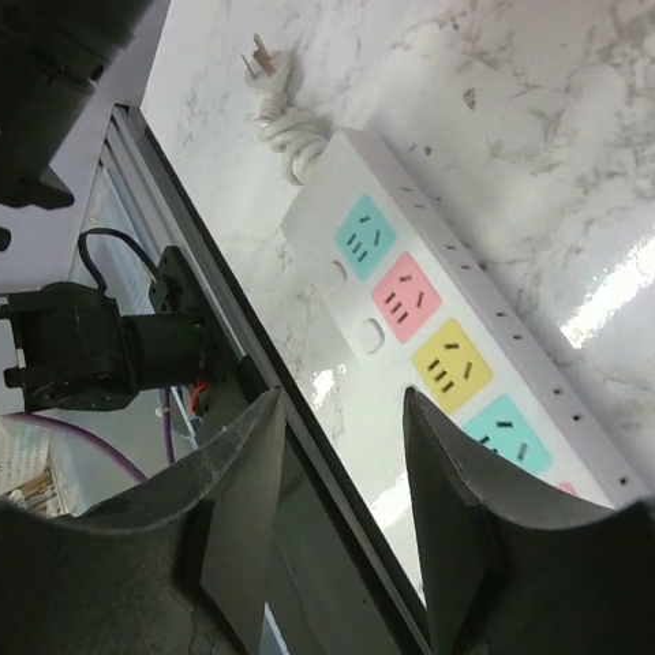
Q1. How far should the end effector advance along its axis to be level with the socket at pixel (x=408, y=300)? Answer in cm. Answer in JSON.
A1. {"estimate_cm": 9.9}

